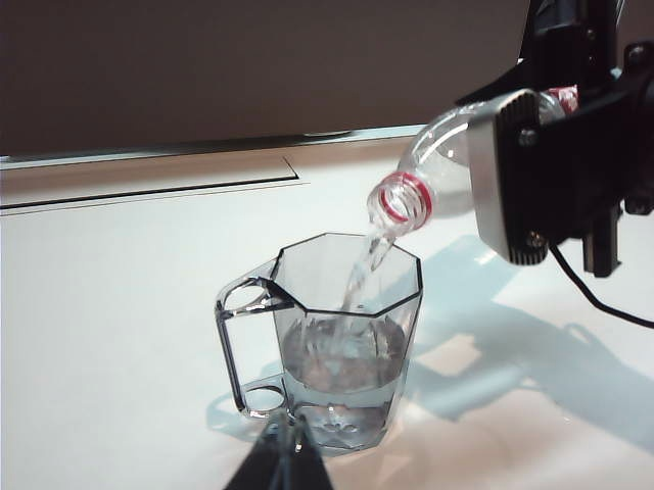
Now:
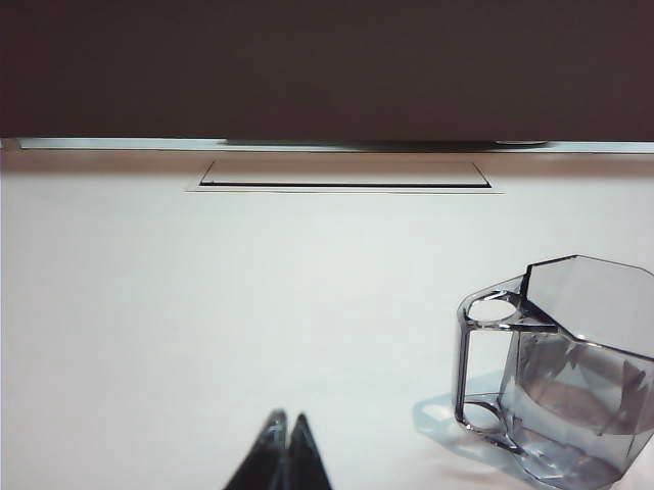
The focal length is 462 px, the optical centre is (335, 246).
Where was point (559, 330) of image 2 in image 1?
[295, 304]
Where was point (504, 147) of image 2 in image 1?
[313, 139]
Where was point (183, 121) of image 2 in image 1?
out of view
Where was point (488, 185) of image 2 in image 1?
[297, 176]
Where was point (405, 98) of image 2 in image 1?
[205, 97]
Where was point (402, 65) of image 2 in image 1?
[195, 64]
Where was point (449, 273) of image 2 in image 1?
[253, 266]
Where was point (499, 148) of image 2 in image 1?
[309, 140]
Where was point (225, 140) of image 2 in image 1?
[9, 157]
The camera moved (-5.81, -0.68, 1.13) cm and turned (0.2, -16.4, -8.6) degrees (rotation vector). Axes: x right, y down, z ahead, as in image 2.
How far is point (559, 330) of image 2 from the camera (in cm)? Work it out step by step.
Same point in image 1: (295, 304)
Lens distortion: small
Without the rotation = (295, 304) rotated by (-0.2, 16.4, 8.6) degrees = (419, 310)
Disparity in x = 419 − 559 = -140 px
Pixels from centre = 419 − 335 = 84 px
Depth = (focal length × move right − pixels from centre × move ahead) ÷ disparity = (462 × (-5.81) − 84 × 1.13) ÷ (-140) = (-2684.22 − 94.92) ÷ (-140) = -2779.14 ÷ (-140) = 19.9 cm
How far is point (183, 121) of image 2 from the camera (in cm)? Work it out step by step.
Same point in image 1: out of view, so can't triangulate
Depth ≈ 69.7 cm
